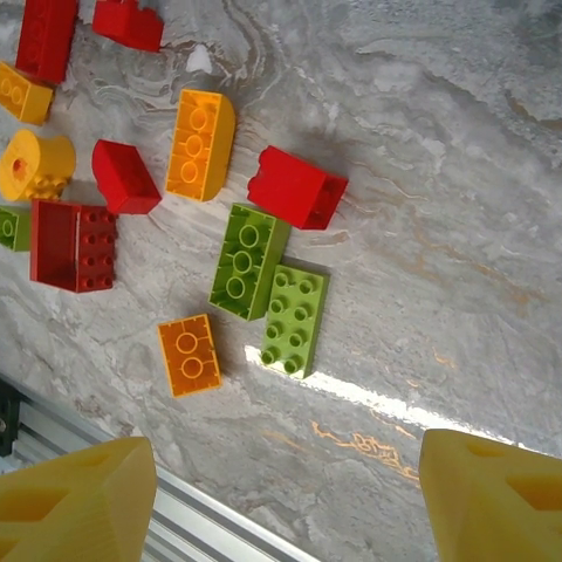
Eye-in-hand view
* **the long red brick @ (x=47, y=35) or the light green brick @ (x=294, y=319) nearer camera:** light green brick
* **the orange four-stud brick @ (x=187, y=353) size along longest axis (millimetres):** 48
* **the long round-ended brick @ (x=200, y=144) breadth (millimetres):** 37
* **further back: the red wedge @ (x=125, y=176) or the red block @ (x=299, y=186):** red wedge
* **more distant of the darker six-stud brick @ (x=248, y=260) / the small green brick @ (x=13, y=226):** small green brick
